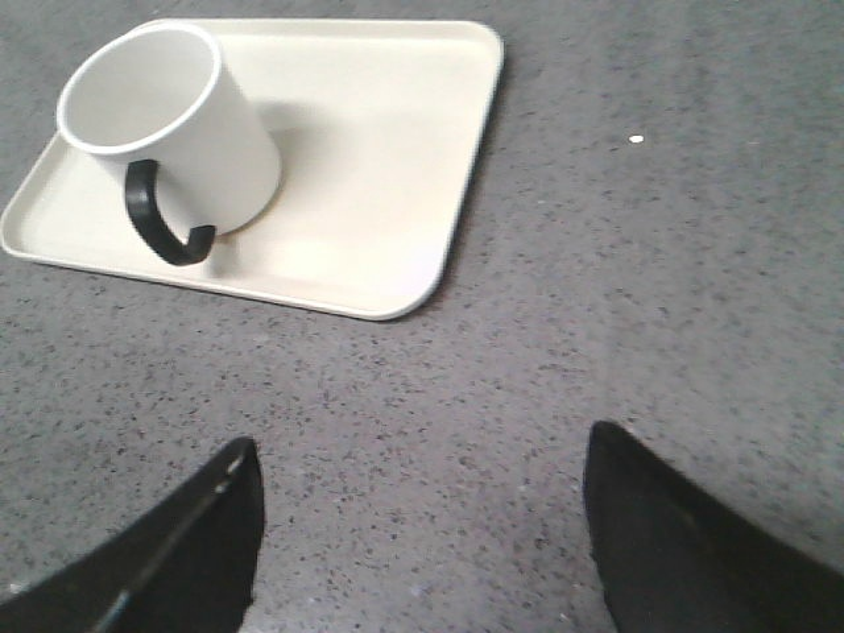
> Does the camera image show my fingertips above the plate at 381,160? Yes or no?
No.
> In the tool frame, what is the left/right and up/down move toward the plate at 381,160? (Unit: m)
0.027 m left; 0.012 m up.
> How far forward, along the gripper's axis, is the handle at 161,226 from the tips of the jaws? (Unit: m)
Around 0.220 m.
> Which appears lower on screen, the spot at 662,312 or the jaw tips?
The jaw tips.
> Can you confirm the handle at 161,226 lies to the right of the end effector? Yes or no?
No.
